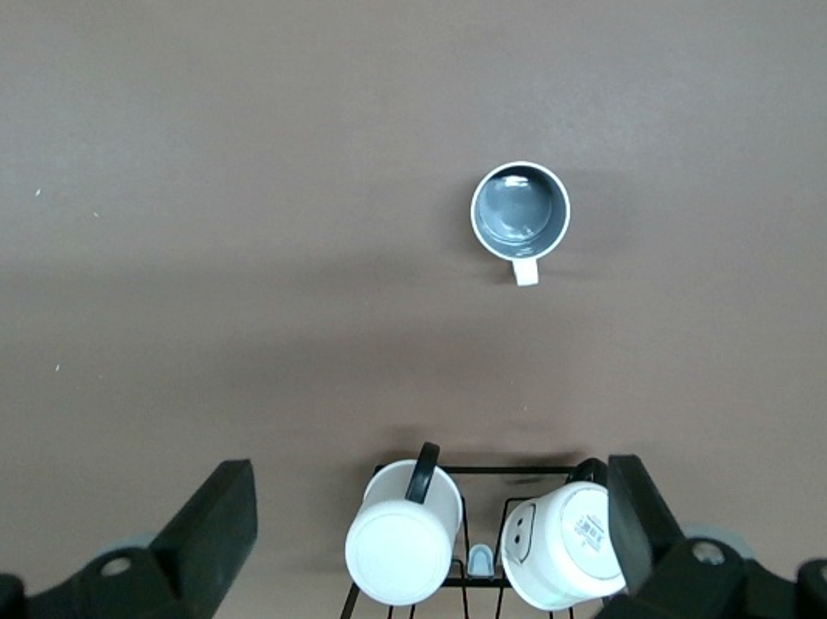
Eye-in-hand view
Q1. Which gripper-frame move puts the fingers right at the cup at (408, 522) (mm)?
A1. 37 mm to the left, 190 mm down and 287 mm forward, relative to the hand.

